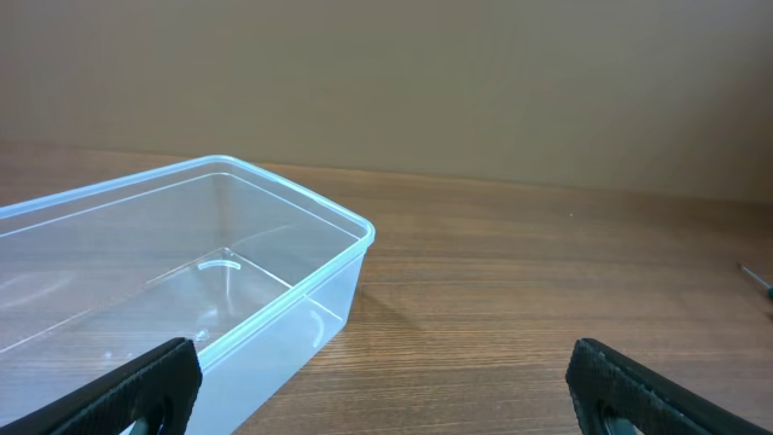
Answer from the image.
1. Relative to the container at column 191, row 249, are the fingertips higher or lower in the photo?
lower
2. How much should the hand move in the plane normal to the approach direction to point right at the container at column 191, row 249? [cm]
left by 18.3 centimeters, down by 11.3 centimeters
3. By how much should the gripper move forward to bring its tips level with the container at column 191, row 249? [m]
0.243 meters
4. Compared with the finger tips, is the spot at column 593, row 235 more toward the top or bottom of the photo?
top
